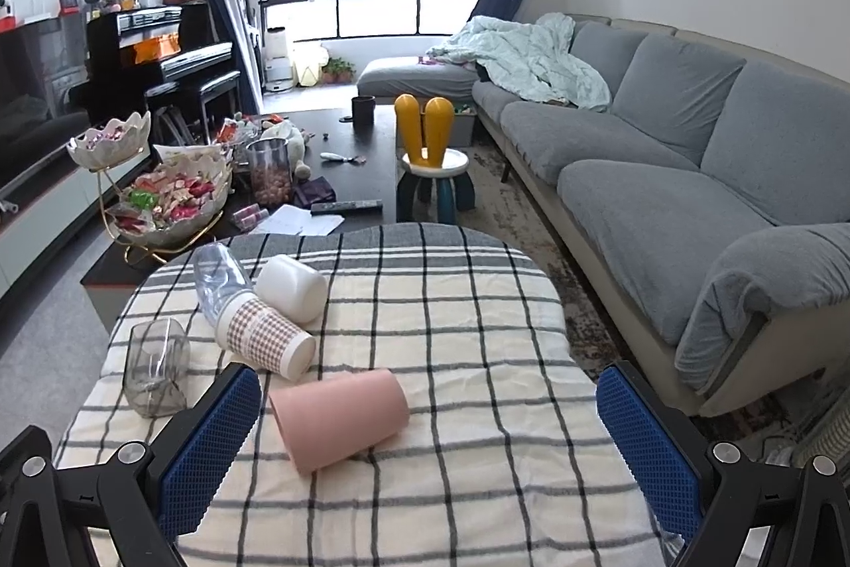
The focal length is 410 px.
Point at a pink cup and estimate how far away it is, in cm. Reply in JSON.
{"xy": [328, 420], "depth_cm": 28.6}
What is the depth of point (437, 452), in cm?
32.4
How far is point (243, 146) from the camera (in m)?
1.067
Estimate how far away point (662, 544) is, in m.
0.228
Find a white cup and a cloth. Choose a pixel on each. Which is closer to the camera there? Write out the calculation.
White cup: pixel (288, 285), depth: about 43.0 cm
Cloth: pixel (530, 60), depth: about 203.7 cm
Depths: 43.0 < 203.7
Closer to the camera: white cup
